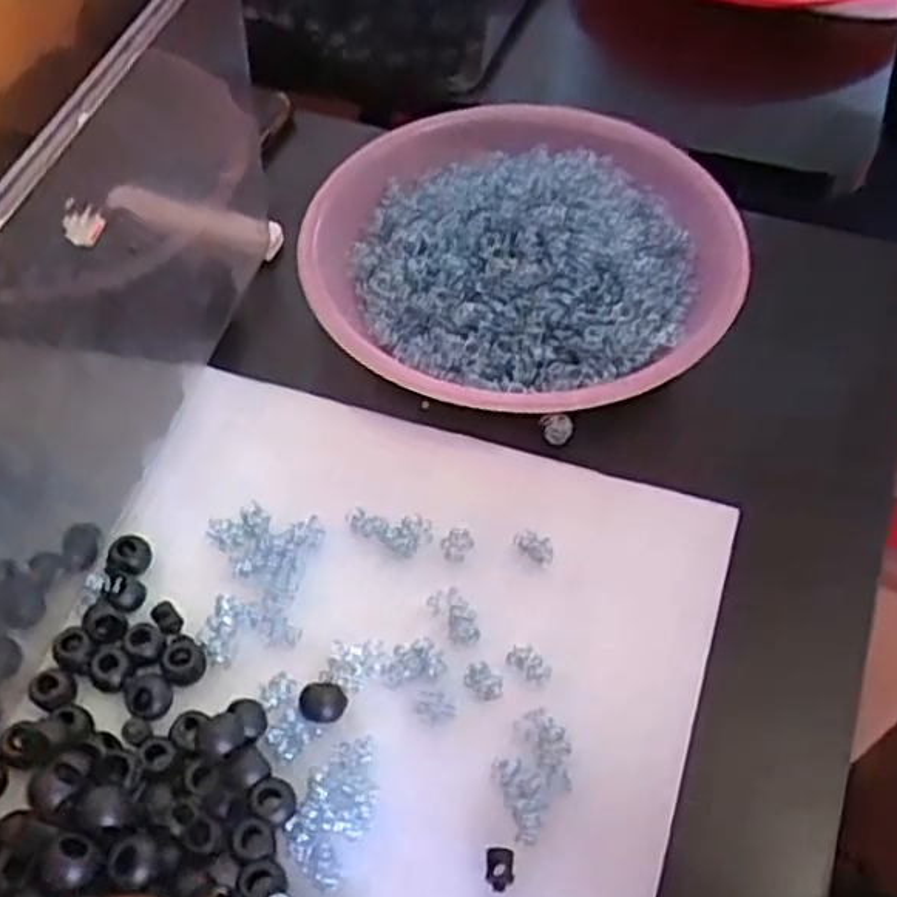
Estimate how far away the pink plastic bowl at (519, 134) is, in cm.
41.2
